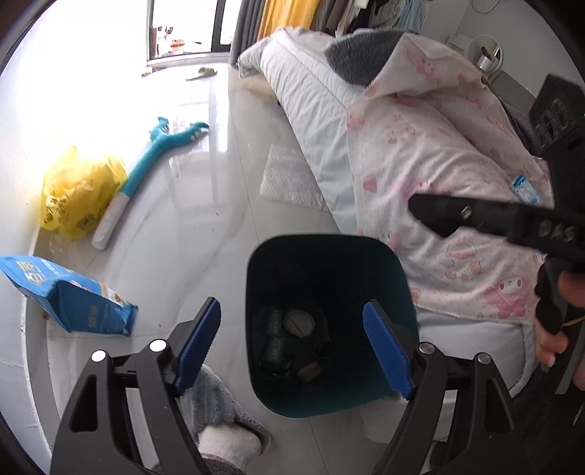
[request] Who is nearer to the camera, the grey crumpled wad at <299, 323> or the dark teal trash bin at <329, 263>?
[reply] The dark teal trash bin, it seems.
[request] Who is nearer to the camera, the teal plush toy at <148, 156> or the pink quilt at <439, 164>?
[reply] The pink quilt, it seems.
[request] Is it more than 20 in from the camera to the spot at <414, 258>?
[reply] No.
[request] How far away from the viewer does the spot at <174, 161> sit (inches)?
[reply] Looks like 27.3 in.
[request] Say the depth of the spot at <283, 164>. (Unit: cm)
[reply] The camera is 78.0 cm from the spot at <283, 164>.
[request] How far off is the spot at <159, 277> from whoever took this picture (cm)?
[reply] It's roughly 48.9 cm from the lens.
